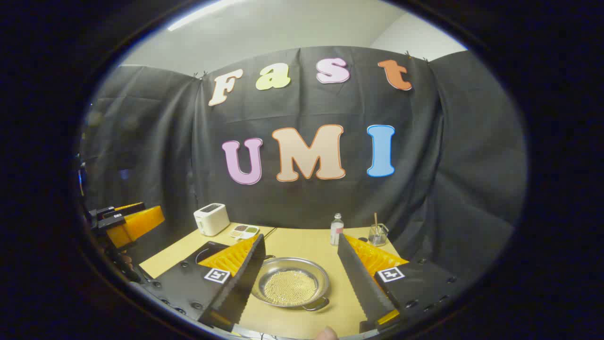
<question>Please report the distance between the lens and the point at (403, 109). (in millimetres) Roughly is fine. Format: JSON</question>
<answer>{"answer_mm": 669}</answer>
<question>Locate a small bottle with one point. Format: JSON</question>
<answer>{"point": [336, 229]}</answer>
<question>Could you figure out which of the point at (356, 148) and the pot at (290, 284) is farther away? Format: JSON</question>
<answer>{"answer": "point at (356, 148)"}</answer>
